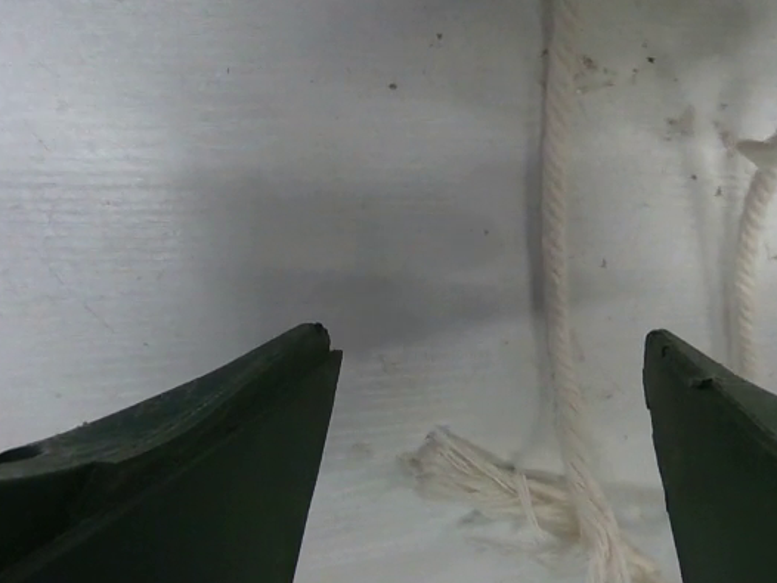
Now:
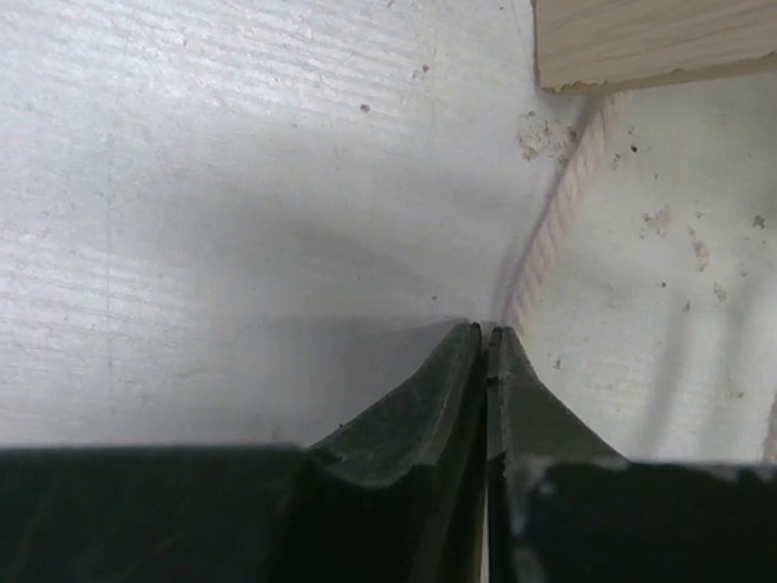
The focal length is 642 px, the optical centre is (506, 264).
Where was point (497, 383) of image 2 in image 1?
on the gripper
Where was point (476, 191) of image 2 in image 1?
[499, 130]
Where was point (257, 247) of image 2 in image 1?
[319, 221]
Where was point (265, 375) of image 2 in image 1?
[351, 319]
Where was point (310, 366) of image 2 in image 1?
[386, 305]
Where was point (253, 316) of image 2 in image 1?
[330, 276]
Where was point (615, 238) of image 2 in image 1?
[638, 143]
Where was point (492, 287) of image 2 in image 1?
[529, 210]
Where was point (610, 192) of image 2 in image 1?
[628, 101]
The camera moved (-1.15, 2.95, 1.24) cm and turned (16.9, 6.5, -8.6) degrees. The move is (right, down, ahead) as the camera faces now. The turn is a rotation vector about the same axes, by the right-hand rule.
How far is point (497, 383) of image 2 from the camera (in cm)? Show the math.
Same point in image 1: it moves with the camera, so can't triangulate
Depth by eye ≈ 10.7 cm
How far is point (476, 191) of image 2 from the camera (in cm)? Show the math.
Same point in image 1: (499, 130)
Lens distortion: small
Corrected for the turn = (499, 130) rotated by (-16.9, -6.5, 8.6) degrees = (432, 316)
Disparity in y = 316 − 191 = 125 px
Pixels from centre = 316 − 264 = 52 px
Depth = (focal length × move down − pixels from centre × move ahead) / disparity = (642 × 2.95 − 52 × 1.24) / 125 = (1893.9 − 64.48) / 125 = 1829.42 / 125 = 14.6 cm
